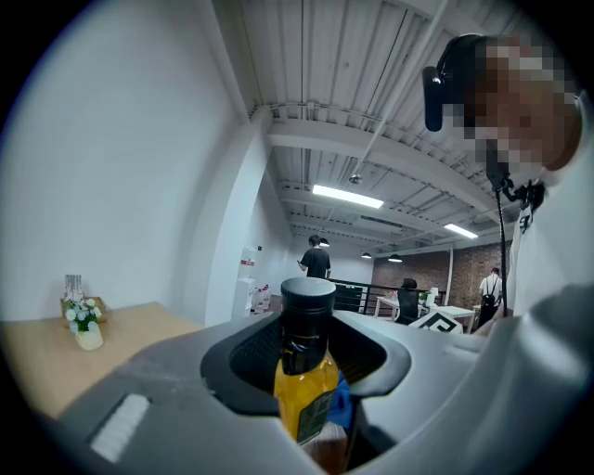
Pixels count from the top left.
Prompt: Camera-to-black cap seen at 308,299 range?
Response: Approx. 0.3 feet.

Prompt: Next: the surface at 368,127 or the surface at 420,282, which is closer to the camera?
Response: The surface at 368,127.

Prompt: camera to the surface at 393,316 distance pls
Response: Approx. 9.2 feet.

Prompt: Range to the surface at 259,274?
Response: Approx. 9.8 feet.

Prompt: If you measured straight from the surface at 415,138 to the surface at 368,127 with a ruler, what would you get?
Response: Approx. 2.1 feet.

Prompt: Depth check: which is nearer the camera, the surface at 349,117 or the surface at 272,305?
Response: The surface at 349,117.

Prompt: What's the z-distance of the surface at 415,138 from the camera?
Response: Approx. 4.2 feet.

